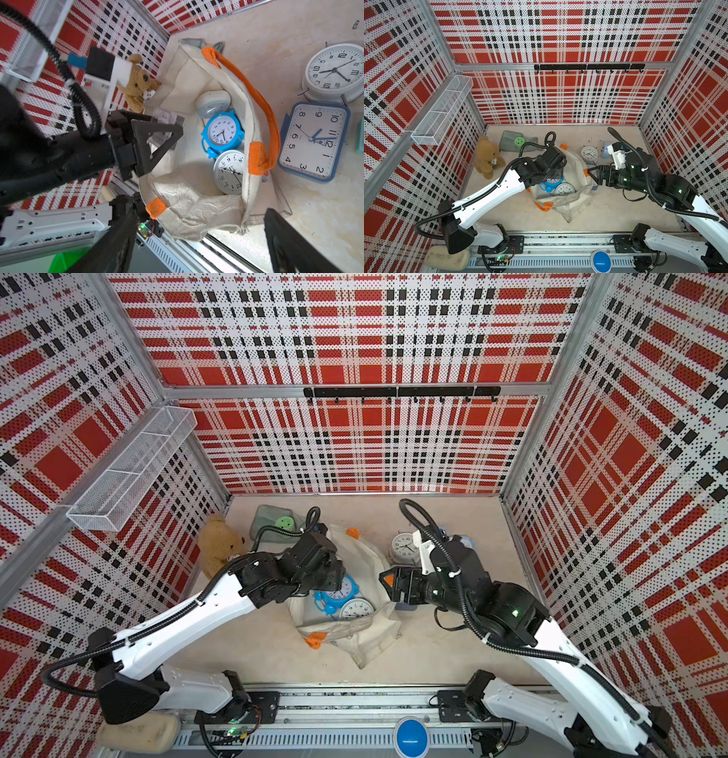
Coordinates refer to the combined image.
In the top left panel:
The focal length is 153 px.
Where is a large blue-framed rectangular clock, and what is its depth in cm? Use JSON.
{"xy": [313, 141], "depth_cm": 31.6}
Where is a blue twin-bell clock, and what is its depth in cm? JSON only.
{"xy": [223, 133], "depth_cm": 43.3}
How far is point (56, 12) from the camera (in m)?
0.486
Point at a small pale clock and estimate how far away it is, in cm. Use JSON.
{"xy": [213, 104], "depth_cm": 42.1}
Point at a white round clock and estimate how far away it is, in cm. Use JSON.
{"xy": [230, 171], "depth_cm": 37.9}
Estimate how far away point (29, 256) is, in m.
0.551
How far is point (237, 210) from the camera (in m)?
0.193
